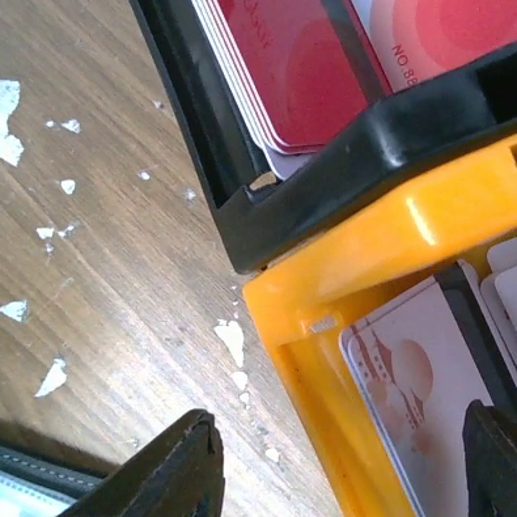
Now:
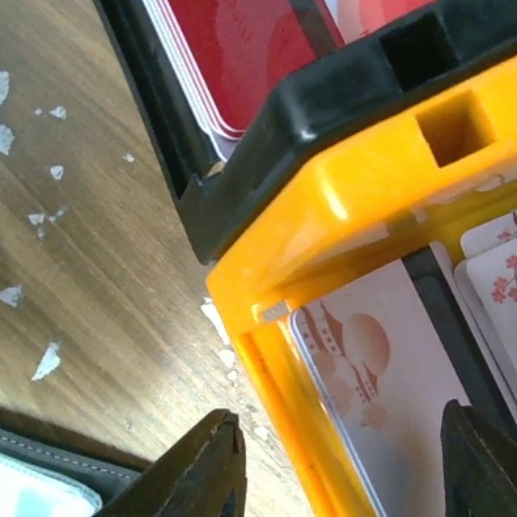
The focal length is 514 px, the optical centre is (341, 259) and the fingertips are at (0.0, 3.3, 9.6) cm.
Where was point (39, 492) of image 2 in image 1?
[40, 514]
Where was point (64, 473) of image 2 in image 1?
[67, 493]
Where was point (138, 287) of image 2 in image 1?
[150, 306]
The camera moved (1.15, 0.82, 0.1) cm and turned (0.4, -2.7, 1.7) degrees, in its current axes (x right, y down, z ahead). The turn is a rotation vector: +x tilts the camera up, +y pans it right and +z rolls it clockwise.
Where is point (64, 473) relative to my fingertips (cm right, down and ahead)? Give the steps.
Match in image 1: (67, 493)
Lens distortion: small
Without the rotation = (67, 493) rotated by (-0.4, 2.7, -1.7) degrees = (103, 499)
Disparity in x = 103 - 64 = 39 px
Pixels from centre = 103 - 341 = -238 px
Depth = (focal length * move right - pixels from centre * move ahead) / disparity = (514 * 1.15 - (-238) * 0.1) / 39 = (591.1 - (-23.8)) / 39 = 614.9 / 39 = 15.8 cm
Right of the camera = (x - centre x) * depth / focal length = (64 - 341) * 15.8 / 514 = -8.5 cm
Down from the camera = (y - centre y) * depth / focal length = (473 - 259) * 15.8 / 514 = 6.6 cm
Offset = (right, down, depth) - fingertips = (-8.5, 6.6, 15.8) - (0.0, 3.3, 9.6) = (-8.5, 3.3, 6.2) cm
Between the fingers? no
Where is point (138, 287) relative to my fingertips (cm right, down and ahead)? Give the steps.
Match in image 1: (150, 306)
Lens distortion: small
Without the rotation = (150, 306) rotated by (-0.4, 2.7, -1.7) degrees = (178, 314)
Disparity in x = 178 - 138 = 40 px
Pixels from centre = 178 - 341 = -163 px
Depth = (focal length * move right - pixels from centre * move ahead) / disparity = (514 * 1.15 - (-163) * 0.1) / 40 = (591.1 - (-16.3)) / 40 = 607.4 / 40 = 15.2 cm
Right of the camera = (x - centre x) * depth / focal length = (138 - 341) * 15.2 / 514 = -6.0 cm
Down from the camera = (y - centre y) * depth / focal length = (287 - 259) * 15.2 / 514 = 0.8 cm
Offset = (right, down, depth) - fingertips = (-6.0, 0.8, 15.2) - (0.0, 3.3, 9.6) = (-6.0, -2.5, 5.6) cm
Between the fingers? no
